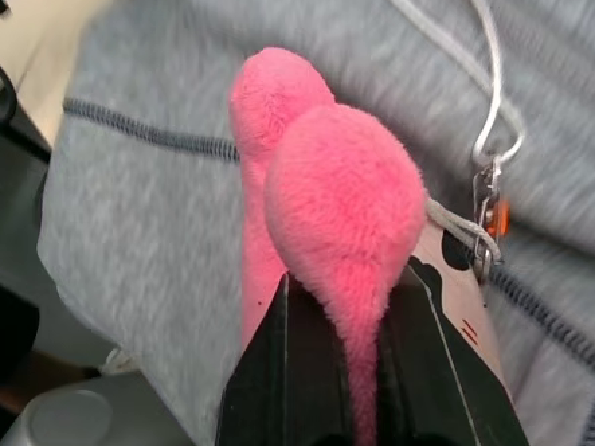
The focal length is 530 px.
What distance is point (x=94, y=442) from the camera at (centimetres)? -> 37.0
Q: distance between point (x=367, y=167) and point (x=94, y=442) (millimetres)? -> 377
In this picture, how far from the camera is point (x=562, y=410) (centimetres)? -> 11.5
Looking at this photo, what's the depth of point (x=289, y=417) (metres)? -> 0.059
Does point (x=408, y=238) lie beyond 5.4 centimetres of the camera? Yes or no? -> yes
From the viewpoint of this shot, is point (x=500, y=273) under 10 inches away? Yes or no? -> yes
